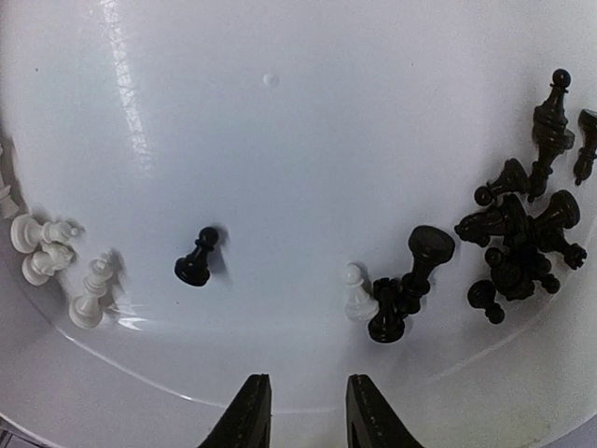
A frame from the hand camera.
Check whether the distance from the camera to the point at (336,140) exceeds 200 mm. no
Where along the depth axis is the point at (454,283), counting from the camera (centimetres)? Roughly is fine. Somewhere near 14 cm.
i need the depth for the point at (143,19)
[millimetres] Its depth is about 91 mm.
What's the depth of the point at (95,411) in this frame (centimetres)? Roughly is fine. Close to 11 cm.
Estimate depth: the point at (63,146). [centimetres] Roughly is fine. Depth: 11 cm.
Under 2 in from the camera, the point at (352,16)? no
